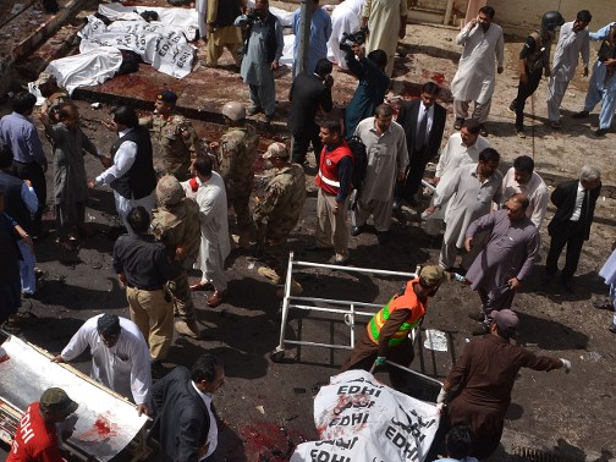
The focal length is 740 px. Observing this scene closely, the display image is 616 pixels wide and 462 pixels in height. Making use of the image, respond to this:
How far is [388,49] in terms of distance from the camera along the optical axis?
1084cm

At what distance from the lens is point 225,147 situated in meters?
7.81

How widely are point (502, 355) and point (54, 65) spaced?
321 inches

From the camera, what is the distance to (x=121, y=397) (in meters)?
5.64

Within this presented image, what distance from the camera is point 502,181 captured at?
25.1ft

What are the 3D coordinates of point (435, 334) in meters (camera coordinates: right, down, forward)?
(1.28, 1.04, 7.63)

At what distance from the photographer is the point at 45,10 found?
1193 cm

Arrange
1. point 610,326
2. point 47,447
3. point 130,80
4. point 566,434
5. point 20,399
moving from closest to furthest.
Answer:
point 47,447, point 20,399, point 566,434, point 610,326, point 130,80

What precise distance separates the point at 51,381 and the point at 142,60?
22.6 feet

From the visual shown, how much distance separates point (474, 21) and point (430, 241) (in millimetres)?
3013

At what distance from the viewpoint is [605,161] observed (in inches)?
404

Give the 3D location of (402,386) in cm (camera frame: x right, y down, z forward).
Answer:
(85, 141, 681)

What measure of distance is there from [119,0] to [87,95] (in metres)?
2.96

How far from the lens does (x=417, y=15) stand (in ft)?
42.8

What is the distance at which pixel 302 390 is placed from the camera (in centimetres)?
687

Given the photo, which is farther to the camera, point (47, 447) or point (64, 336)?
point (64, 336)

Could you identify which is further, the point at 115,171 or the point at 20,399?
the point at 115,171

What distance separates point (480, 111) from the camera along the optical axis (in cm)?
1031

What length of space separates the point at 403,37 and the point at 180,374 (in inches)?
319

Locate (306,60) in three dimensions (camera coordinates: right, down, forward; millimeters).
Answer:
(-26, -2017, 8810)

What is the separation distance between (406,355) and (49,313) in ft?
11.8

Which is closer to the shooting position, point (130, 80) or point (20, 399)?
point (20, 399)

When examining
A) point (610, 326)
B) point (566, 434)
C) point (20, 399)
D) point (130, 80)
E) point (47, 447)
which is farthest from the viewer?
point (130, 80)
